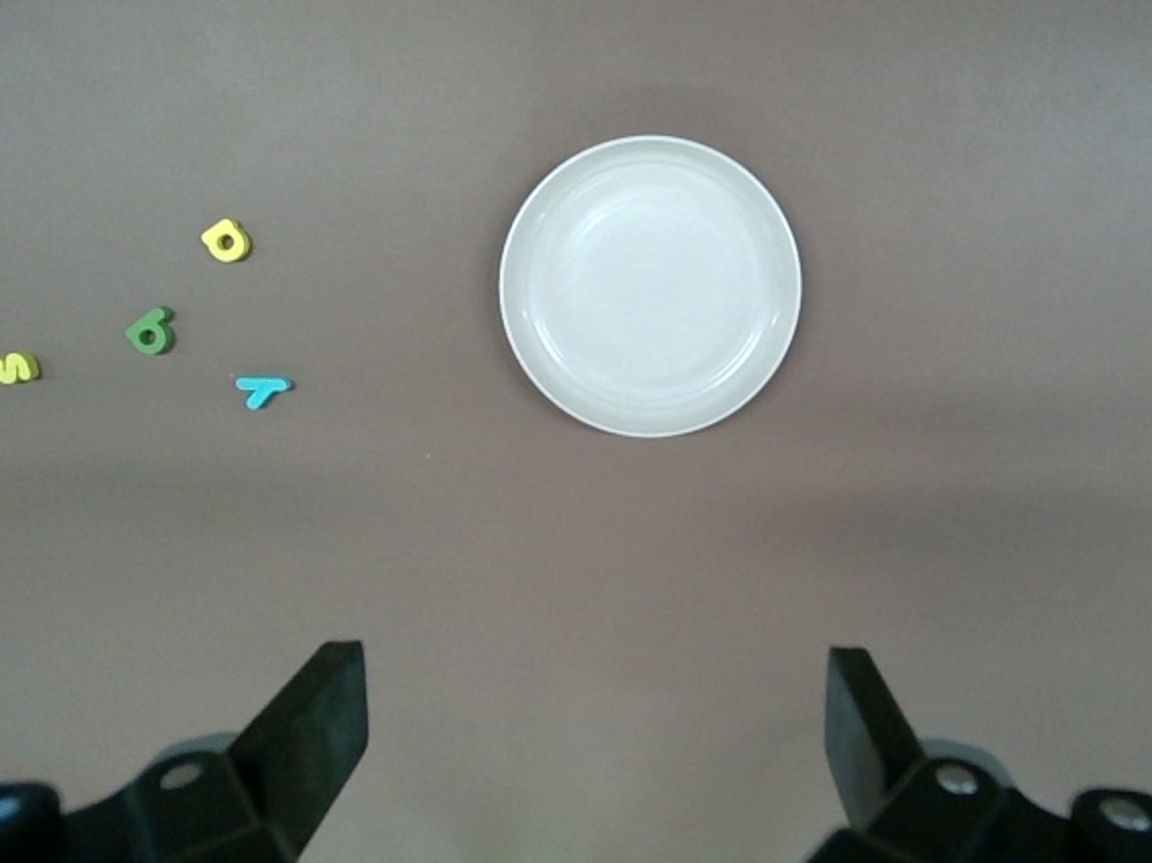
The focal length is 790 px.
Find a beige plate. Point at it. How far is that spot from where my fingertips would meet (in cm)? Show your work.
Where the fingertips would meet: pixel (603, 665), depth ≈ 16.4 cm
Beige plate: pixel (653, 287), depth ≈ 53.6 cm
Ahead = object depth − fingertip depth = 53.6 − 16.4 = 37.2 cm
Right of the fingertips ≈ 0.9 cm
Down from the fingertips ≈ -12.2 cm
Distance = √(ahead² + right² + down²) = √(37.2² + 0.9² + (-12.2)²) = 39.2 cm
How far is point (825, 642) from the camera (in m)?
0.59
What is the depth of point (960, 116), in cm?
52.1
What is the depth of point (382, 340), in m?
0.55
